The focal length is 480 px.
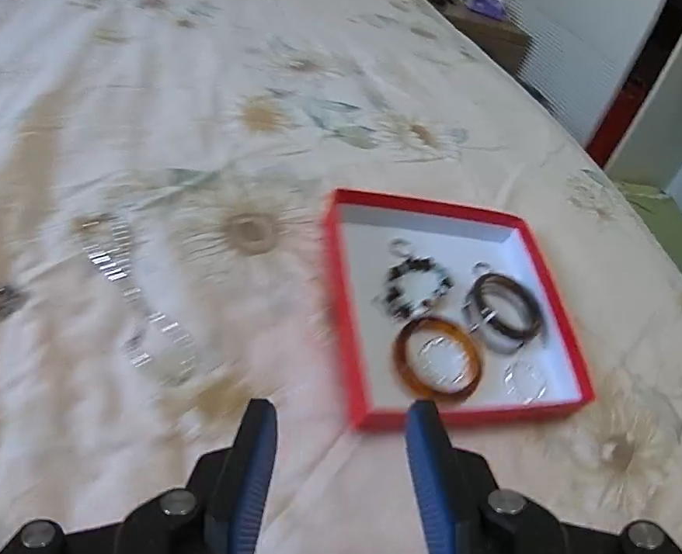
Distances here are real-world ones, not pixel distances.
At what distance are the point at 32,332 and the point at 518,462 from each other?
1.249ft

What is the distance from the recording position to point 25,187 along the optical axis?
37.2 centimetres

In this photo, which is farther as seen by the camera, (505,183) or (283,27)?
(283,27)

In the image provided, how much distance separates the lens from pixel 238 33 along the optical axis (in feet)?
2.318

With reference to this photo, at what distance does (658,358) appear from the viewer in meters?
0.419

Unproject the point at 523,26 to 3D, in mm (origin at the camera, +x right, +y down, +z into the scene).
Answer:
(752, -1038, 1672)

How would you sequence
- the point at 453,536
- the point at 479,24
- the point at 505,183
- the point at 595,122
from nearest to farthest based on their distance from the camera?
the point at 453,536, the point at 505,183, the point at 595,122, the point at 479,24

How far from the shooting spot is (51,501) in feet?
0.760

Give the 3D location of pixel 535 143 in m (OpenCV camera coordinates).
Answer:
(0.295, -0.203, 0.663)

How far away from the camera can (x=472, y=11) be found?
1.623 meters

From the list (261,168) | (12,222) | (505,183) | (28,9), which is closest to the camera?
(12,222)

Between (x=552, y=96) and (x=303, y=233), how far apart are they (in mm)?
1585

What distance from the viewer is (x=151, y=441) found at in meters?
0.279

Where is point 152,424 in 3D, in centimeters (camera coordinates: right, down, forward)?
(-12.4, 9.6, 28.7)

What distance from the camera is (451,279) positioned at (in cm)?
43.1

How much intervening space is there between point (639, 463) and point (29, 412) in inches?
19.29

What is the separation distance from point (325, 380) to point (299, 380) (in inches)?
0.76

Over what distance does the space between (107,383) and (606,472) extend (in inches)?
15.65

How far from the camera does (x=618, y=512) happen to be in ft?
1.010

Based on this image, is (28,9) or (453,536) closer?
(453,536)

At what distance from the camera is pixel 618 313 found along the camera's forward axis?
447mm

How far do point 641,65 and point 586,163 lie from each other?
39.02 inches

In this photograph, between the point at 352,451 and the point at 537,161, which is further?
the point at 537,161
